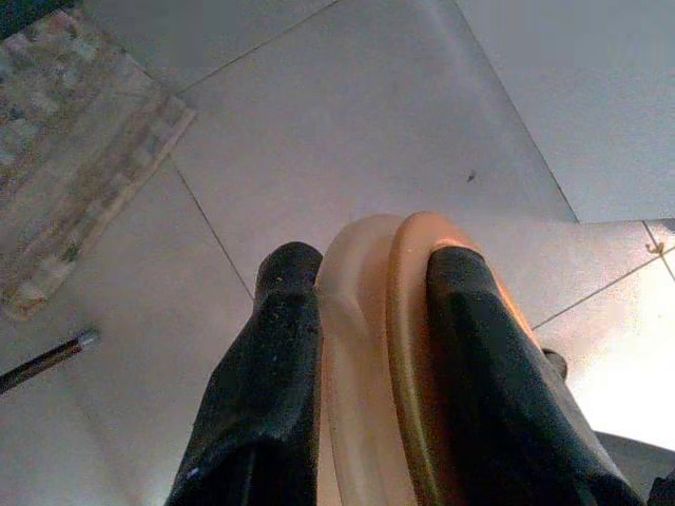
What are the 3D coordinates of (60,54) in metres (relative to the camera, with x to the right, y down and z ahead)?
(-0.447, -0.315, 0.681)

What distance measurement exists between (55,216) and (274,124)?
15.29 inches

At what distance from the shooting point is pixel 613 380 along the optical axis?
0.651 metres

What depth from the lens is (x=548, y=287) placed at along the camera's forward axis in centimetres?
65.2

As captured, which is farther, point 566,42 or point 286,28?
point 286,28

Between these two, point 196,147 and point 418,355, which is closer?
point 418,355

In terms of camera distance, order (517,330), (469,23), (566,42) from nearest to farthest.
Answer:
(517,330)
(566,42)
(469,23)

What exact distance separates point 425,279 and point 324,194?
59.6cm

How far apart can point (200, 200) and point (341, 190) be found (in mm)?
225

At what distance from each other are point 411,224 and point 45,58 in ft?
2.679

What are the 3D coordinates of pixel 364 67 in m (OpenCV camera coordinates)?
(0.036, -0.283, 0.660)

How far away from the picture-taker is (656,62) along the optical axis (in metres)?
0.385

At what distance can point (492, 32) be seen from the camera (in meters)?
0.597

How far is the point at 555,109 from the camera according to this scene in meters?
0.558

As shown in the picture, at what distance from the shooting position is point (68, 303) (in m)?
0.701

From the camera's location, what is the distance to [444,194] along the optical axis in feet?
2.154

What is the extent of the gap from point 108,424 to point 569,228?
0.802 metres

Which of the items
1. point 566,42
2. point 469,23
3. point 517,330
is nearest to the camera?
point 517,330

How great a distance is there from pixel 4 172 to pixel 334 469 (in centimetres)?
84.5

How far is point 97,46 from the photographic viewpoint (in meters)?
0.679

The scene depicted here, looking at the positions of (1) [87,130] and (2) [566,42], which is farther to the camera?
(1) [87,130]

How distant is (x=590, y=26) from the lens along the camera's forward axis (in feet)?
1.413

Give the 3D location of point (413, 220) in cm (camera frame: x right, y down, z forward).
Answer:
(1.7, -0.7, 10.1)
